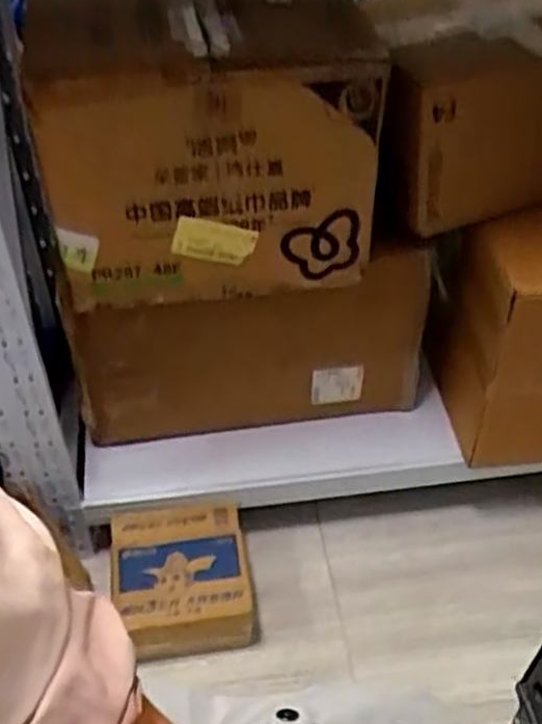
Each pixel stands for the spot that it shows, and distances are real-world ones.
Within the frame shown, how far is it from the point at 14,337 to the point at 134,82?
1.154 ft

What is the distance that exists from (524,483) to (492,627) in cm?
27.1

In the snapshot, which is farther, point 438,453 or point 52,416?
point 438,453

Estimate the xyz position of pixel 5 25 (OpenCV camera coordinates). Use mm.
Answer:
(-364, -462, 1203)

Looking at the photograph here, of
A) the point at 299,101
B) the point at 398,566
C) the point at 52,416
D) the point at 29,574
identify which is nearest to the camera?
the point at 29,574

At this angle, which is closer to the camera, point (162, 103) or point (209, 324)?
point (162, 103)

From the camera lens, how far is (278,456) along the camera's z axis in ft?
4.489

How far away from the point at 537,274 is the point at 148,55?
54.4 centimetres

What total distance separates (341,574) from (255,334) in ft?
1.419

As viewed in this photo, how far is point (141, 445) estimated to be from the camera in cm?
134.7

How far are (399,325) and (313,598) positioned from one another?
46.1cm

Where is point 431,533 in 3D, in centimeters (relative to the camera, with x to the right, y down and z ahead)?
(26.8, 28.7, 134.2)

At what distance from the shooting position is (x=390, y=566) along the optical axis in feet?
4.363

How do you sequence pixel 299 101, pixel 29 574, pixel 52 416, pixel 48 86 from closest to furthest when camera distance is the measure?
pixel 29 574 < pixel 48 86 < pixel 299 101 < pixel 52 416

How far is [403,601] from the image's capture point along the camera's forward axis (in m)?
1.291

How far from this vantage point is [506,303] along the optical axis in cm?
107.5

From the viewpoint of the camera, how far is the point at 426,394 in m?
1.411

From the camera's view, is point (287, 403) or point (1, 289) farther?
point (287, 403)

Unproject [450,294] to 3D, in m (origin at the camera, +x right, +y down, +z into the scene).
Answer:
(0.267, -0.100, 1.220)

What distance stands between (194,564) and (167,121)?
24.97 inches

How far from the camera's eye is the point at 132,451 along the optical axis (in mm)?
1368

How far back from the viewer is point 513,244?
105.6cm

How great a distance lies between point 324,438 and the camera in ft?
4.578
